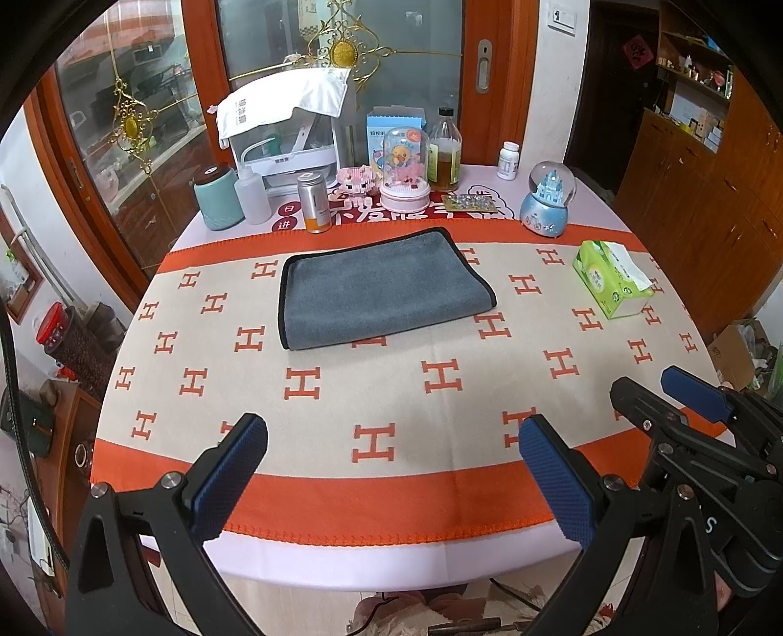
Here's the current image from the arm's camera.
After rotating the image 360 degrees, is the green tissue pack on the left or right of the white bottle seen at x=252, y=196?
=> right
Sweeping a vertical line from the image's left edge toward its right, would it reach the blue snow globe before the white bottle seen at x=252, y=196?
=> no
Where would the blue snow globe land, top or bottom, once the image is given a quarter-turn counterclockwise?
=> top
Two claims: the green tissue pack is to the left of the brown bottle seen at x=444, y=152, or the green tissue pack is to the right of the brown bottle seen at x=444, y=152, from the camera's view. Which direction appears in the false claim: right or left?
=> left
